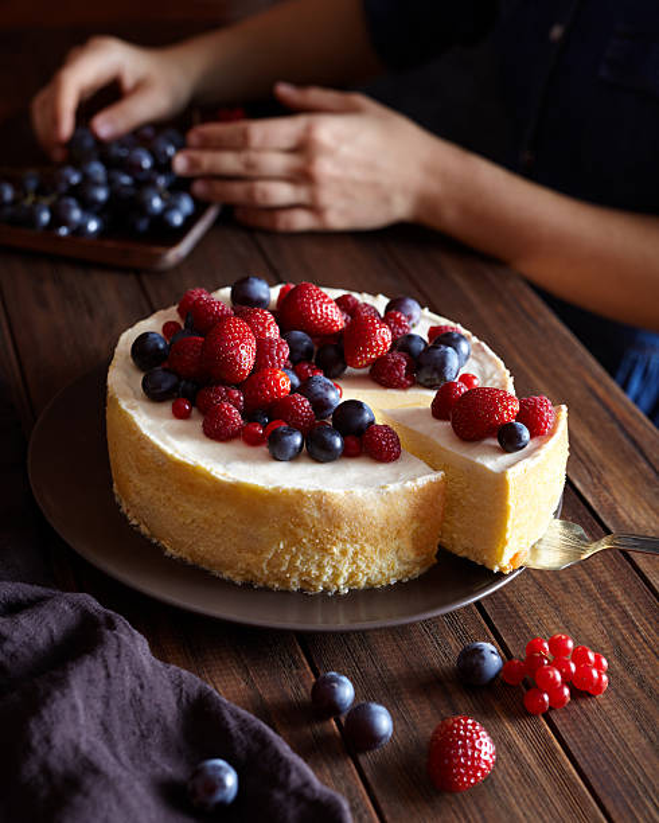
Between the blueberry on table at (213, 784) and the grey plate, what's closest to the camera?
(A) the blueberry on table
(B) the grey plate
A
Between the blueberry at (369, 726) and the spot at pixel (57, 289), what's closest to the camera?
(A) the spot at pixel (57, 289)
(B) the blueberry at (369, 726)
B
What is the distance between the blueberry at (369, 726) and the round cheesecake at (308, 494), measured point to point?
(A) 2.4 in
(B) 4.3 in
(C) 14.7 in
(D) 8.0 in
B
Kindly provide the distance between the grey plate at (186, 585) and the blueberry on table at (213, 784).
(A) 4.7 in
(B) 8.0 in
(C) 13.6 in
A
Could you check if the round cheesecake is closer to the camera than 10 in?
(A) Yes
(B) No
B
